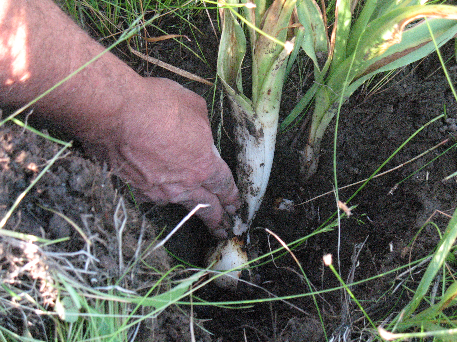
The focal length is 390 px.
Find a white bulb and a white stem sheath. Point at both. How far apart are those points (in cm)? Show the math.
White bulb: at (228, 261), depth ≈ 34.2 cm
White stem sheath: at (253, 159), depth ≈ 34.1 cm
Gap across the image ≈ 9.2 cm
Depth gap = 34.2 - 34.1 = 0.1 cm
Distance = √(gap across the image² + depth gap²) = √(9.2² + 0.1²) = 9.2 cm
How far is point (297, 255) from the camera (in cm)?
34.9
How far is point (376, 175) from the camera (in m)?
0.322
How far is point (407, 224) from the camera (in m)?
0.301
